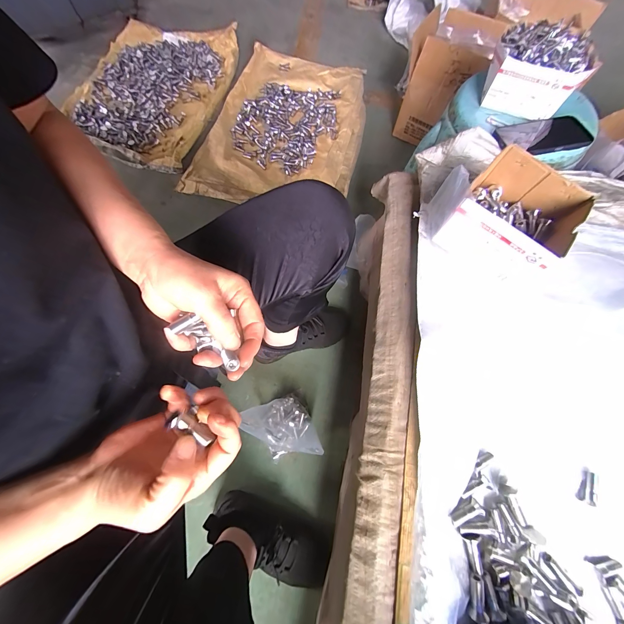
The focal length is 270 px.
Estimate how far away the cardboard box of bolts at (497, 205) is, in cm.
37.3
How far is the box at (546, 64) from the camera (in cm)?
50.0
